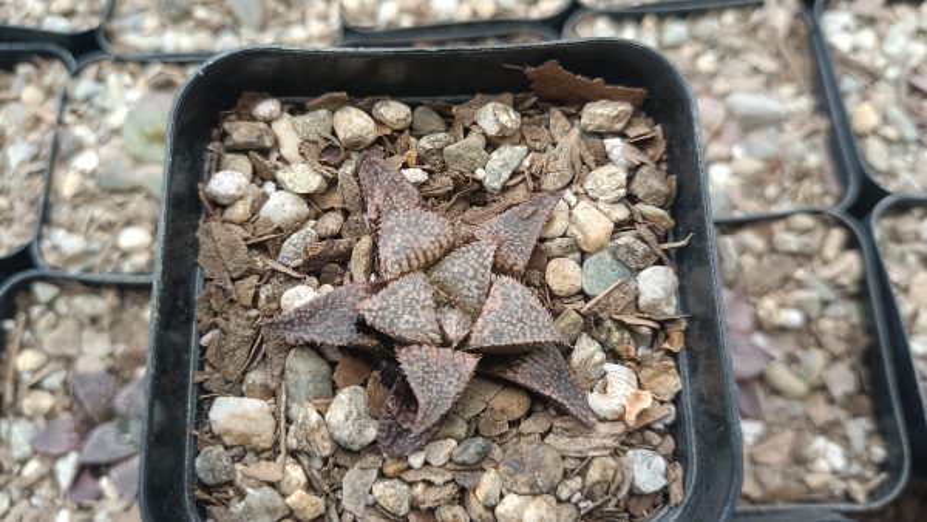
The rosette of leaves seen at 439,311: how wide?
It's about 0.039 meters across.

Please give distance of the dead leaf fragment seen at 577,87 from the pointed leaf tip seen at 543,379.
About 0.044 meters apart.

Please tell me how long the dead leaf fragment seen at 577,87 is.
Estimated 0.017 meters.

